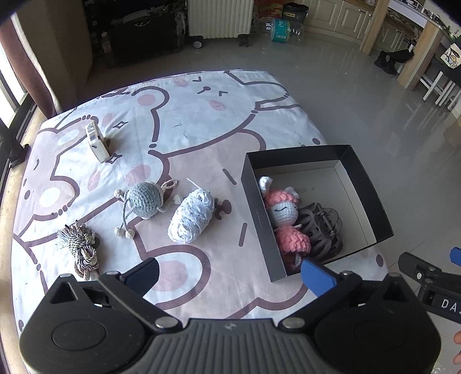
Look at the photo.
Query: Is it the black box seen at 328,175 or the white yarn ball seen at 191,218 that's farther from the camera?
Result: black box
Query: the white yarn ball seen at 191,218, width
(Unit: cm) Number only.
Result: 4.5
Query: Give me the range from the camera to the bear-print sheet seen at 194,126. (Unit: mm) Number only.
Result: 404
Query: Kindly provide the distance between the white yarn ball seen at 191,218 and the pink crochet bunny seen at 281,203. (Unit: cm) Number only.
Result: 12.1
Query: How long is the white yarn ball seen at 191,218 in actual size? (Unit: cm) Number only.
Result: 8.4
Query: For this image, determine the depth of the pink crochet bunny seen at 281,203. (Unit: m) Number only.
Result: 0.284
